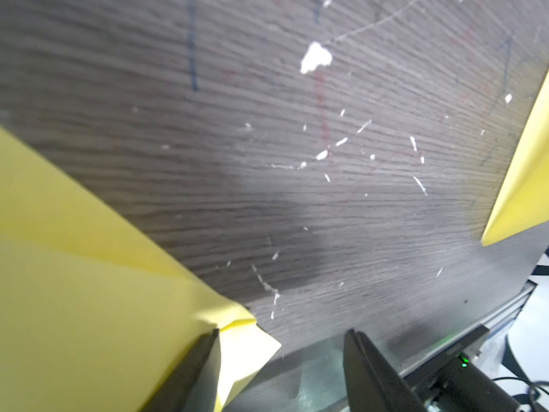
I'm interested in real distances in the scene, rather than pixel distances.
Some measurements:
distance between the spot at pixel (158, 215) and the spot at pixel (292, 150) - 4.2 centimetres
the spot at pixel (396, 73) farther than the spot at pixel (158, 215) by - 2.2 centimetres
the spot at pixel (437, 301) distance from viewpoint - 20.7 centimetres
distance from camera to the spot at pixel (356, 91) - 8.2 centimetres
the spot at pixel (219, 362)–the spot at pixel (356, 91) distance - 10.3 centimetres
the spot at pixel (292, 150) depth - 7.9 centimetres
